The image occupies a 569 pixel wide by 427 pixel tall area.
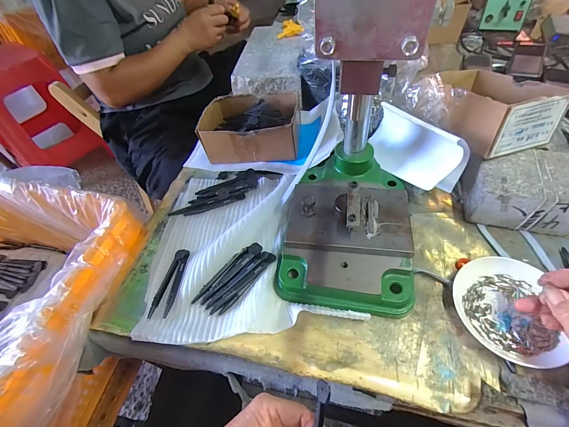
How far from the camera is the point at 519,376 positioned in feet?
0.950

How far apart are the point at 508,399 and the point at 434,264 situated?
0.489 feet

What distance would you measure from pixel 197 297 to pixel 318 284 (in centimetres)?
15.2

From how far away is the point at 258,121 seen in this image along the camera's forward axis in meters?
0.499

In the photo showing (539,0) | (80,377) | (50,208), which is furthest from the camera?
(539,0)

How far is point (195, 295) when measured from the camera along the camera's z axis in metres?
0.370

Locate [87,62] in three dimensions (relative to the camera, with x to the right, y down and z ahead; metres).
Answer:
(-0.396, -0.302, 0.595)

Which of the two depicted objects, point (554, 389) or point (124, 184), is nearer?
point (554, 389)

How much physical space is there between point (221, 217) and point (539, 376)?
0.412m

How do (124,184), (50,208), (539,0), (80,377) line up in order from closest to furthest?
(80,377), (50,208), (539,0), (124,184)

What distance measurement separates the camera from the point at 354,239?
354mm

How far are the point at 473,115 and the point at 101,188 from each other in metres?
1.296

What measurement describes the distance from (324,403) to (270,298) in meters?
0.130

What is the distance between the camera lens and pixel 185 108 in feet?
2.337

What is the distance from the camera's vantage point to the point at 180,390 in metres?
0.475

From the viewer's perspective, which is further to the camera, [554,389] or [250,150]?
[250,150]

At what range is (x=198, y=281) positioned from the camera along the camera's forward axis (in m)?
0.379

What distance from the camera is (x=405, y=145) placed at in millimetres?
446

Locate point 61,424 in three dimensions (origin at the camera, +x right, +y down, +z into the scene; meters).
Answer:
(-0.274, 0.260, 0.364)

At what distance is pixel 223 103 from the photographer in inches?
21.78

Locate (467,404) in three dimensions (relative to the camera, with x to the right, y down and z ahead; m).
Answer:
(0.170, 0.178, 0.276)

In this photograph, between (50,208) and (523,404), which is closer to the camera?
(523,404)

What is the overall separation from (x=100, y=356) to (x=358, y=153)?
0.433m
